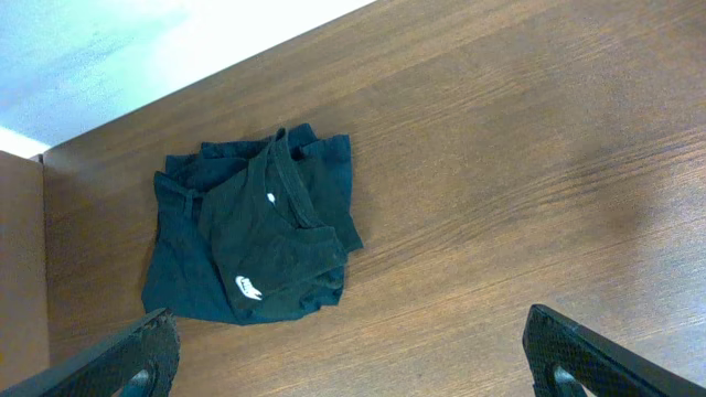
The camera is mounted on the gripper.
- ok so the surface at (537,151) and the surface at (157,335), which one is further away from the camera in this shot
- The farther one is the surface at (537,151).
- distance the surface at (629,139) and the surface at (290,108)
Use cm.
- ~47.4 cm
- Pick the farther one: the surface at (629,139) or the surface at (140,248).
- The surface at (140,248) is farther.
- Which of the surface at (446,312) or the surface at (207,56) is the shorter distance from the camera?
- The surface at (446,312) is closer to the camera.
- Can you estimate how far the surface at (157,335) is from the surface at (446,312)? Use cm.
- It comes to 41.2 cm.
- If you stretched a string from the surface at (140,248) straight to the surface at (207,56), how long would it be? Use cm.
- Just about 33.2 cm.
